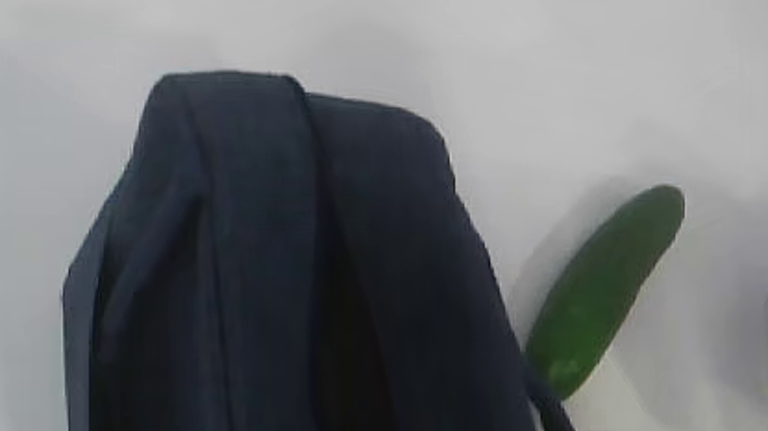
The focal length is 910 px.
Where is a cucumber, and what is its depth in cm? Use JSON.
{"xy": [594, 293], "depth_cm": 48.3}
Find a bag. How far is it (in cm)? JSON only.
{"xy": [298, 381], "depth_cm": 24.4}
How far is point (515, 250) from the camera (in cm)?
50.5
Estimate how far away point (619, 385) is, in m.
0.503
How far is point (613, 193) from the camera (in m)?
0.543
